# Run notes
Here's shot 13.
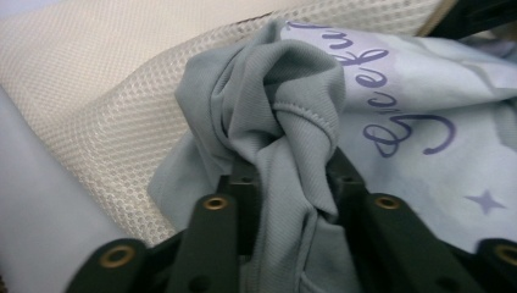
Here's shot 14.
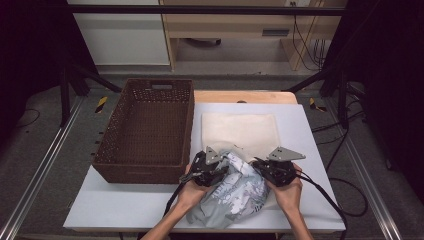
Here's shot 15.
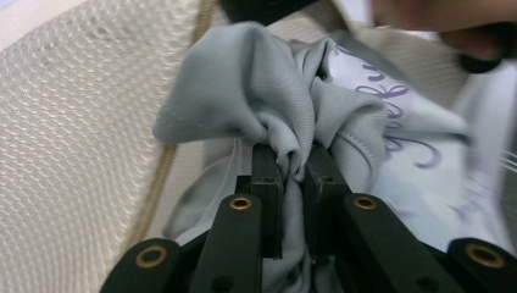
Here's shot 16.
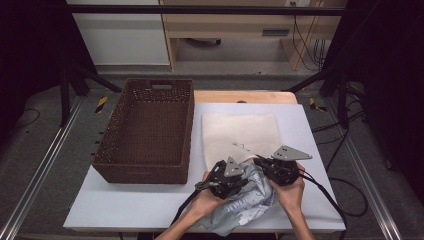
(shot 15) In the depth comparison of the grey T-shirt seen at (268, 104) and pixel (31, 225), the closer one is the grey T-shirt seen at (268, 104).
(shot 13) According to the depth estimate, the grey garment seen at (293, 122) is 0.084 m from the camera.
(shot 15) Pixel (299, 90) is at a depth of 0.101 m.
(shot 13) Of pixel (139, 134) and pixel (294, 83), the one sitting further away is pixel (139, 134).
